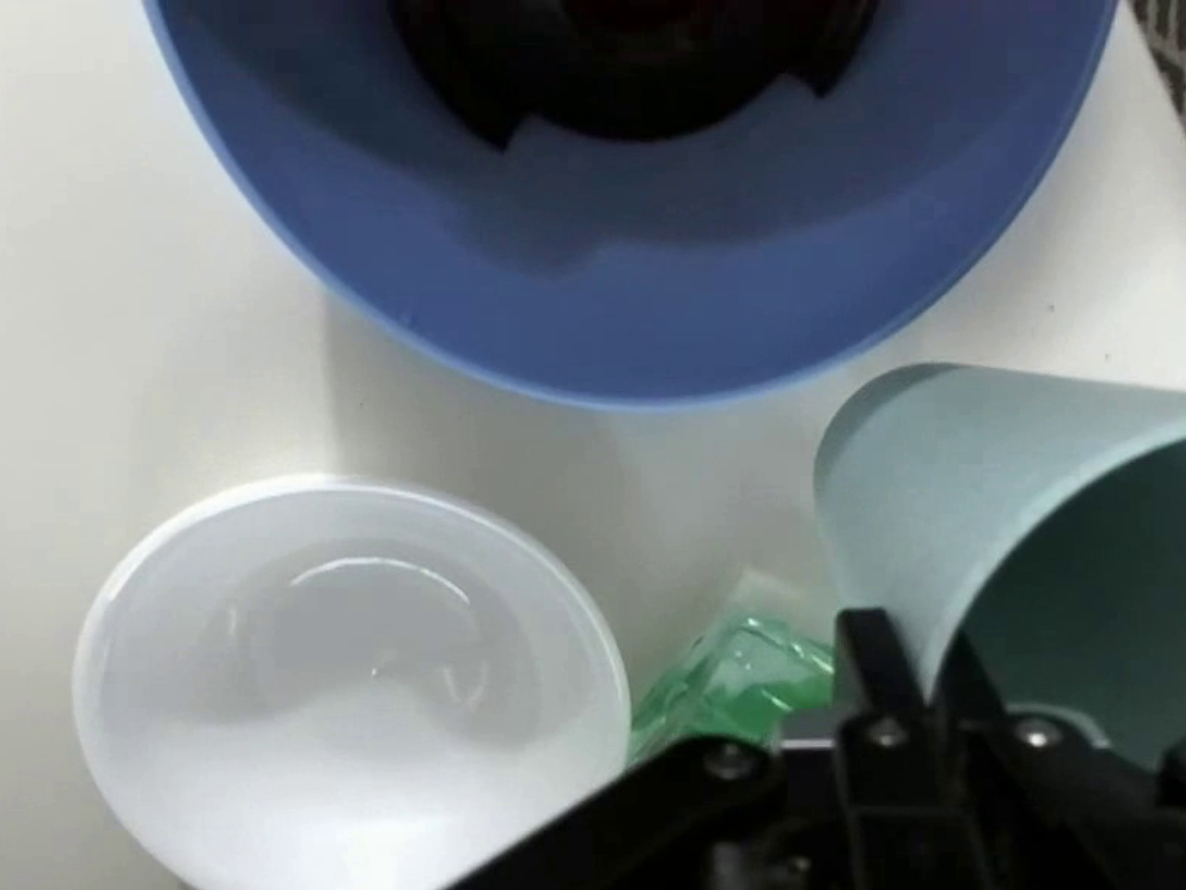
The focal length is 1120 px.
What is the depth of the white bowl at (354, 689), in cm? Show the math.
Physical size ≈ 13.0 cm
Opposite edges: (121, 821), (545, 551)
Apparent size = √((545 − 121)² + (821 − 551)²) = 503 px
Distance from the camera = focal length × physical size / apparent size = 1120 × 13.0 / 503 = 28.9 cm
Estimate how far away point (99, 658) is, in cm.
27.0
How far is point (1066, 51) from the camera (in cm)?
20.8
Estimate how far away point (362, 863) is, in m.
0.317
